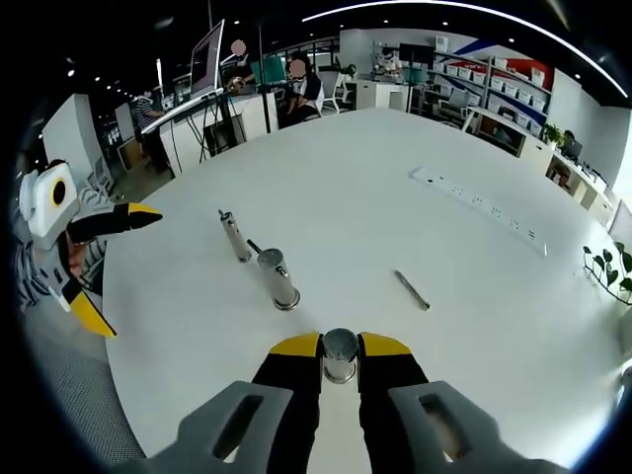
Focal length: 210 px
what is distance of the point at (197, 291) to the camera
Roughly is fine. Depth: 20 cm.
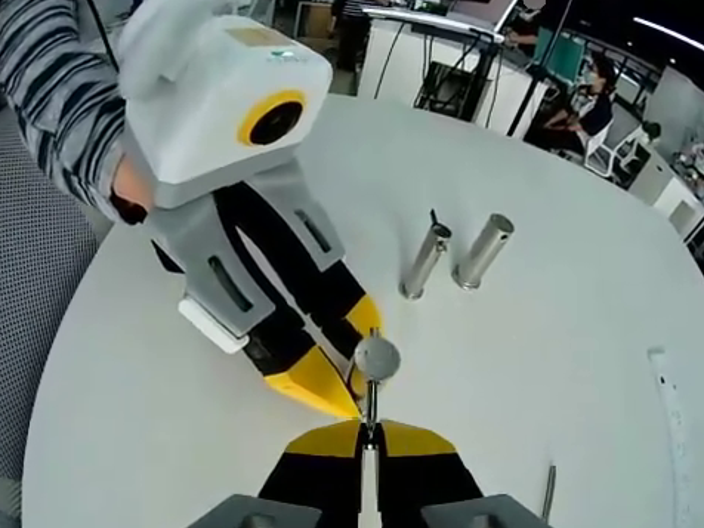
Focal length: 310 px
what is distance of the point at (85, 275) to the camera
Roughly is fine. Depth: 19 cm.
